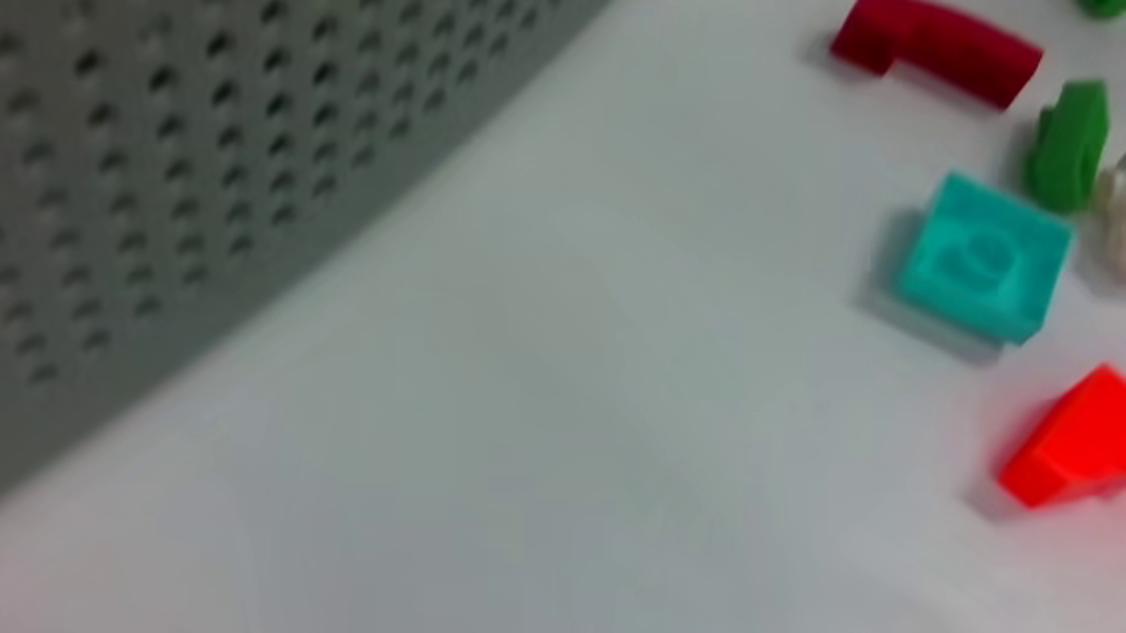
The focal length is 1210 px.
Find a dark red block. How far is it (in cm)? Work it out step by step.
Pixel: (937, 44)
Endpoints: (844, 21), (1032, 74)
Size in the image = √((1032 - 844)² + (74 - 21)²) = 195 px
Real size ≈ 4.9 cm
Distance from the camera = focal length · real size / size in the image = 1210 · 4.9 / 195 = 30.4 cm
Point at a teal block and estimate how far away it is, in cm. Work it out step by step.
Pixel: (983, 262)
Endpoints: (916, 230), (1052, 292)
Size in the image = √((1052 - 916)² + (292 - 230)²) = 149 px
Real size ≈ 3.3 cm
Distance from the camera = focal length · real size / size in the image = 1210 · 3.3 / 149 = 26.8 cm
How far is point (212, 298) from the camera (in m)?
0.232
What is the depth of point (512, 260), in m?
0.277
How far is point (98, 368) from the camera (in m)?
0.217
